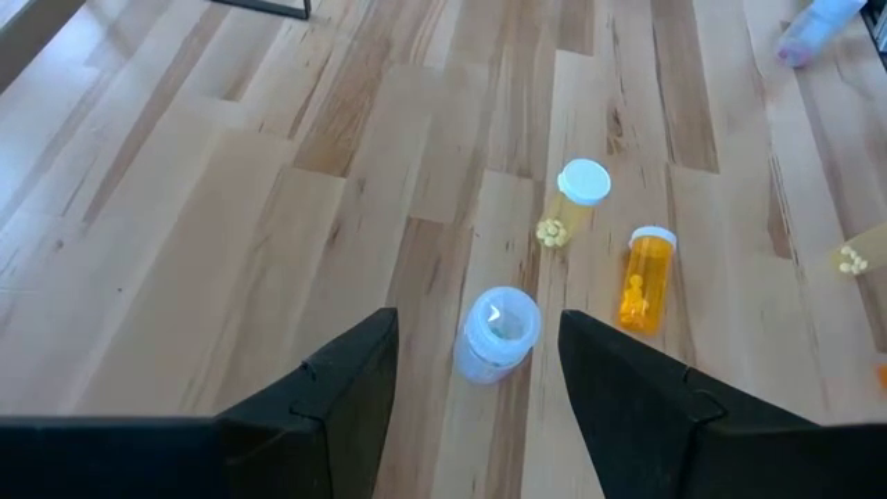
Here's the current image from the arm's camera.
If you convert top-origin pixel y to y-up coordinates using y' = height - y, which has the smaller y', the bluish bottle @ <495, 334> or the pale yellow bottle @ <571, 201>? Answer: The bluish bottle
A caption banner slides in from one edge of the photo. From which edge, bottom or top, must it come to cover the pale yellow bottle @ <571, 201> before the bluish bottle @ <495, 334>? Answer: Top
